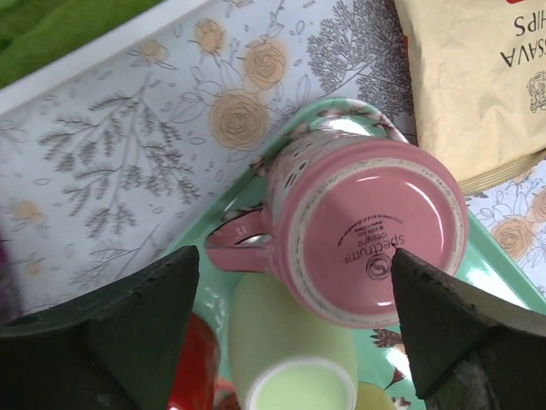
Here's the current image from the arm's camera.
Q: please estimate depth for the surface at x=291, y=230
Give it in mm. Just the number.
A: 147
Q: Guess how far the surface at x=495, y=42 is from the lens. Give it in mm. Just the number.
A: 219
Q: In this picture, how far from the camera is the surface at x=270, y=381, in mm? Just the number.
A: 179
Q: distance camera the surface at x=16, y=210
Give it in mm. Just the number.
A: 258
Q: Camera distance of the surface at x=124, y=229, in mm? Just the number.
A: 266
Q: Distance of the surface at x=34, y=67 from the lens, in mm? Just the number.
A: 178
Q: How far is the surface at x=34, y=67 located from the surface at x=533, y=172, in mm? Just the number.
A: 333
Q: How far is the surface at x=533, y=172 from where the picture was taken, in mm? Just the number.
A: 274
